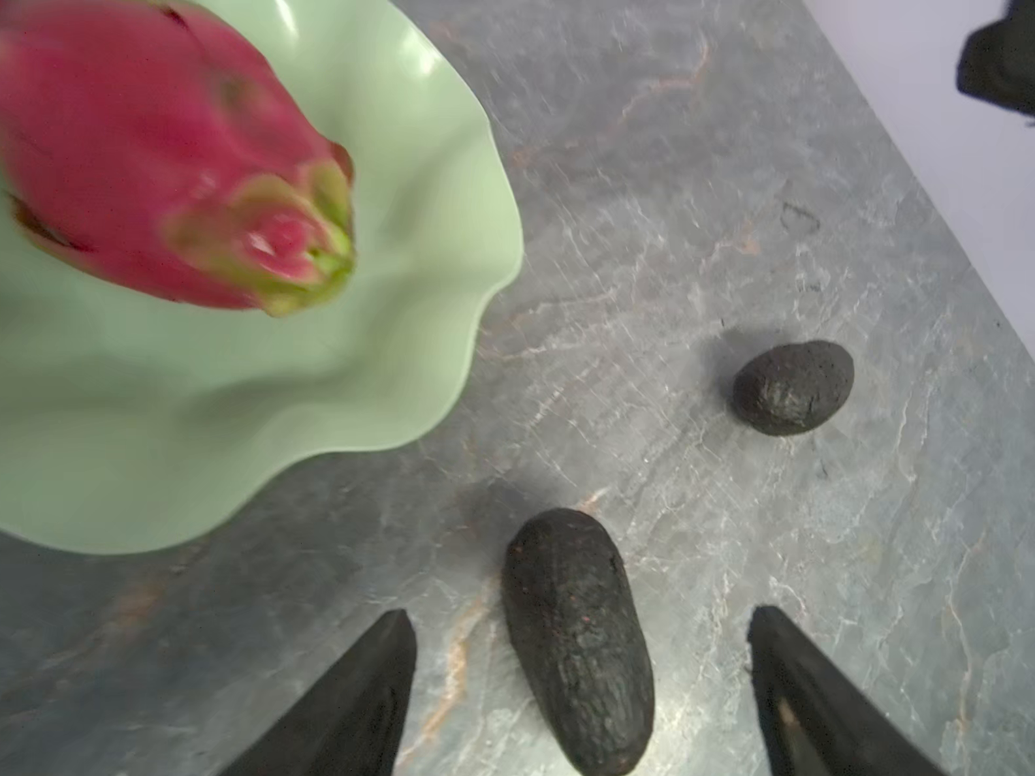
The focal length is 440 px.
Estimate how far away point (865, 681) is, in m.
0.250
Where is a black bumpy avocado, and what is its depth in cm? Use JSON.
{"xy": [575, 632], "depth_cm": 15.9}
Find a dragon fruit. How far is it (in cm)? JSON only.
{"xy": [179, 181], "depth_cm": 12.7}
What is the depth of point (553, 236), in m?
0.271
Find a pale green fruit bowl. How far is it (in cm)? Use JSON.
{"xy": [127, 409], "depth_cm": 15.3}
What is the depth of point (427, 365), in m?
0.162
